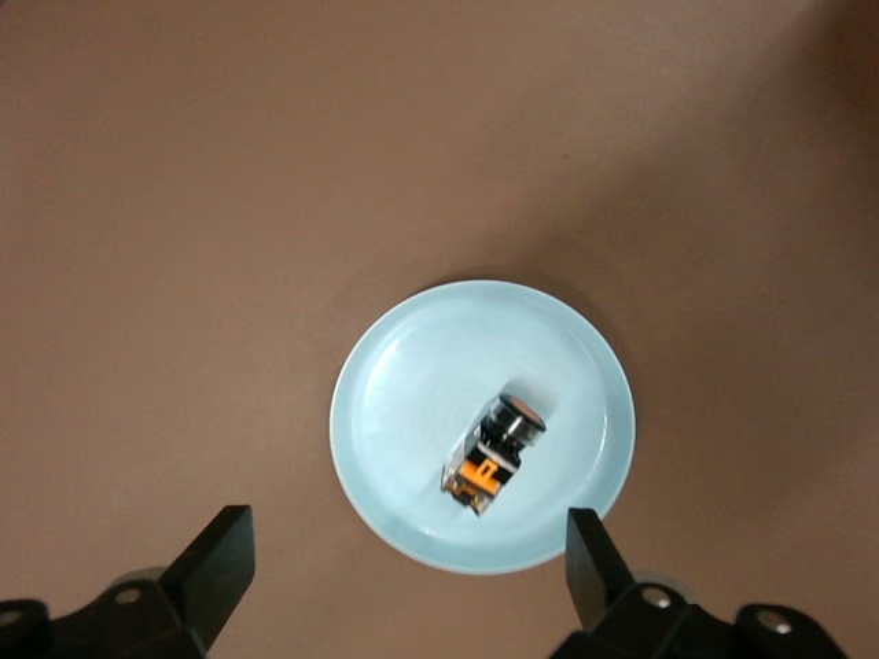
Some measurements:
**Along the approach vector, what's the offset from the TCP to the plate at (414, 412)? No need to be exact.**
17 centimeters.

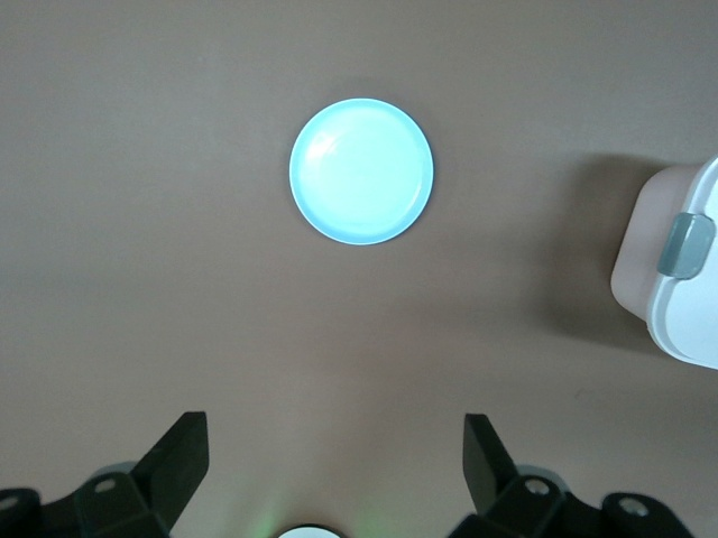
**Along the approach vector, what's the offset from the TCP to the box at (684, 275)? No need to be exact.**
28 centimeters.

